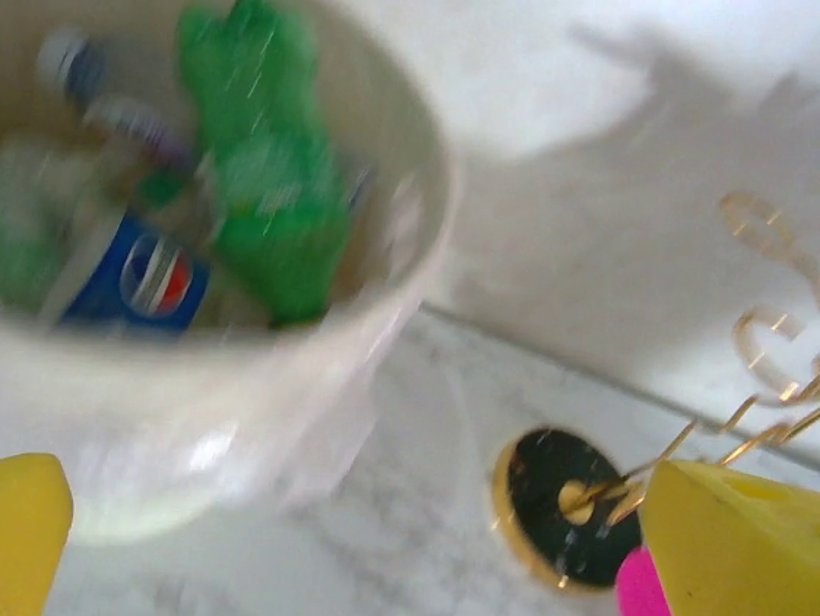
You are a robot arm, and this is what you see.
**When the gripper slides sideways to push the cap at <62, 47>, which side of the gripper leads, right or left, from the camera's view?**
left

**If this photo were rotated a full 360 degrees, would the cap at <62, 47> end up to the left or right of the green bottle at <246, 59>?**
left

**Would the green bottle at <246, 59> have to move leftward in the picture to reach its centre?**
no

